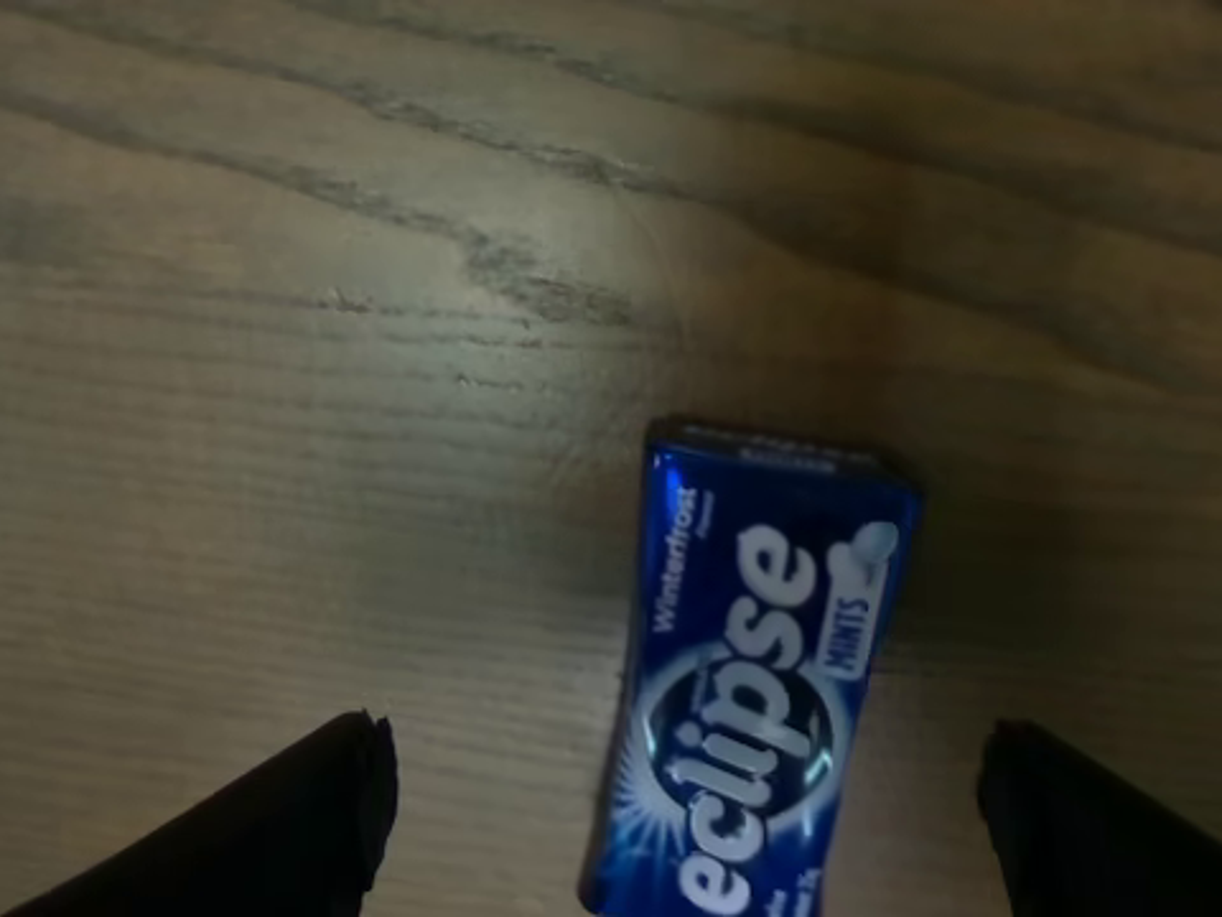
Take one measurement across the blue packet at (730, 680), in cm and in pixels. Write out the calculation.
True size ≈ 3.2 cm
Edges: (627, 665), (861, 700)
Size in pixels = √((861 − 627)² + (700 − 665)²) = 237 px
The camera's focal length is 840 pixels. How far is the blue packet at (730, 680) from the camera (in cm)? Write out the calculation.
Distance = focal length × true size ÷ size in pixels = 840 × 3.2 ÷ 237 = 11.3 cm
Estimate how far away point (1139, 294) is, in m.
0.13
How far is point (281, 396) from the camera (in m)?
0.14
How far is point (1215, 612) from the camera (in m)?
0.14
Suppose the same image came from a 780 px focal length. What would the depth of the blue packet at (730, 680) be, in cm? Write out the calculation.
Distance = focal length × true size ÷ size in pixels = 780 × 3.2 ÷ 237 = 10.5 cm
